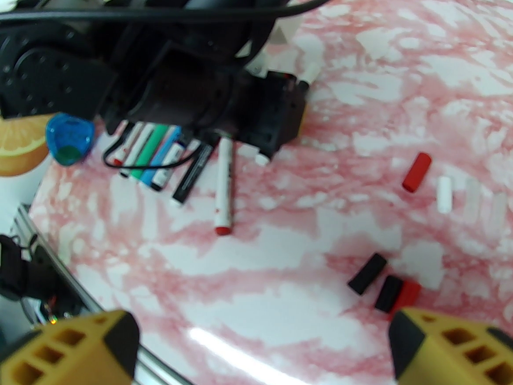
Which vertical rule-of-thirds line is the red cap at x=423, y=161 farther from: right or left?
left
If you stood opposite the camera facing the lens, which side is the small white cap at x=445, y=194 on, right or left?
left
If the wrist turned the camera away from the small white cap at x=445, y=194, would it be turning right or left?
left
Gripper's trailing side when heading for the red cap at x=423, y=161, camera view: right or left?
left
